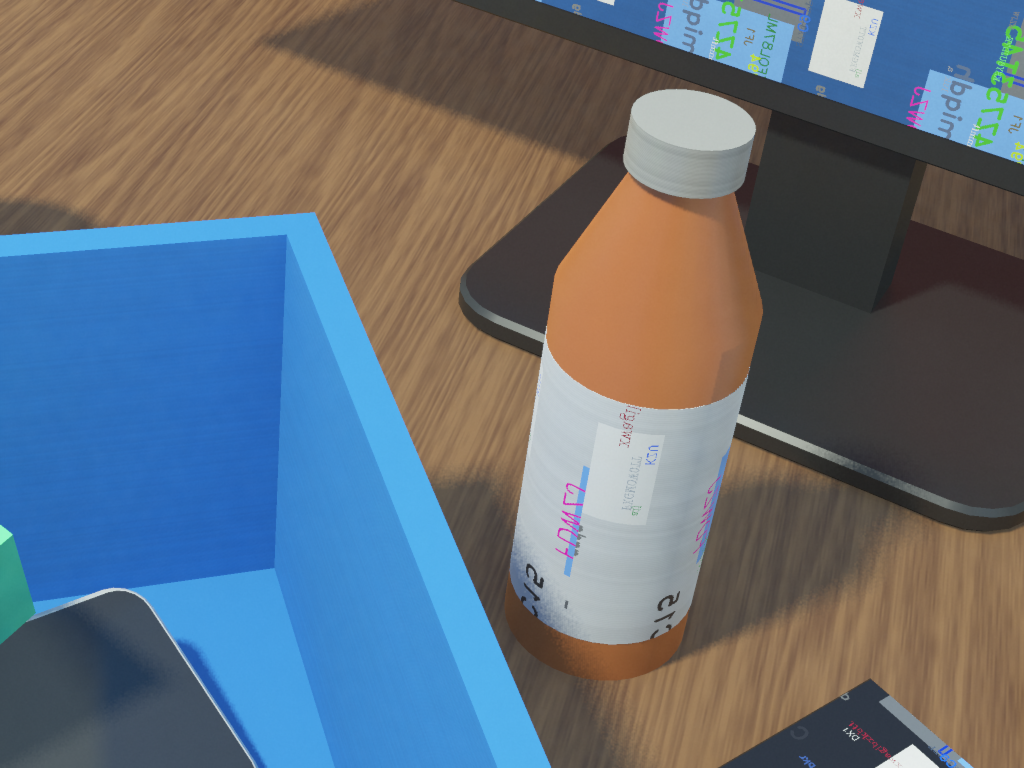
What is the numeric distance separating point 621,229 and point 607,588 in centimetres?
10.6

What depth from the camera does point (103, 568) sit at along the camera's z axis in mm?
474

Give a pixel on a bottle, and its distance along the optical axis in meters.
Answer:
[638, 398], 0.416 meters

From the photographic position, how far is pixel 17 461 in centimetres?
44.1

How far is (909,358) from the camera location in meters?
0.607

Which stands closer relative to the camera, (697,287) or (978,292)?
(697,287)

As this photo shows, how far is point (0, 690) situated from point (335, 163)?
1.094 feet

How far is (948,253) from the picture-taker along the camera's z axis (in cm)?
66.9

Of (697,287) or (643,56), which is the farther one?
(643,56)

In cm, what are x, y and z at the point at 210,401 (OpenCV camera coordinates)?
(-8.1, 0.5, 44.9)

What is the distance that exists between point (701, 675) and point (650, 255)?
0.468ft

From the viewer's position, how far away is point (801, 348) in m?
0.604

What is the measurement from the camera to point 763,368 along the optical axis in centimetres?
59.2

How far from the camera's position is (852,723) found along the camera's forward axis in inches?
17.36

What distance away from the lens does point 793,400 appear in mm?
579

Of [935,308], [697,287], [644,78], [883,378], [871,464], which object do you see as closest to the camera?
[697,287]

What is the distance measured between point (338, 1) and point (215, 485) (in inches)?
16.01

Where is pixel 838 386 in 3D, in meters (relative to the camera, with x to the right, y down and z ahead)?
(0.115, 0.001, 0.588)
